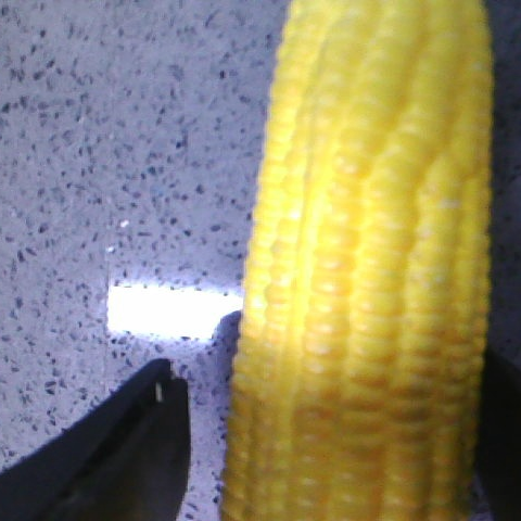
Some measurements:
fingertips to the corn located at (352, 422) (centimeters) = 2.6
